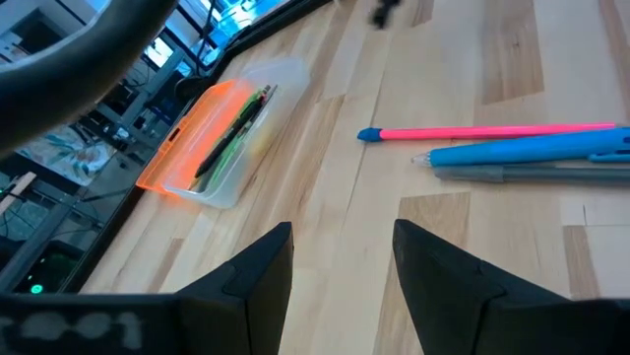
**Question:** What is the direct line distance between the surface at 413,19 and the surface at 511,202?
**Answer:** 10.5 inches

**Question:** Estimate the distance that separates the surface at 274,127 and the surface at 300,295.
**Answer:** 8.7 inches

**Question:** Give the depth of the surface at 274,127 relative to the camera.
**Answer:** 15.2 inches

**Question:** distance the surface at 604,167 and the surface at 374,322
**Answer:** 5.7 inches

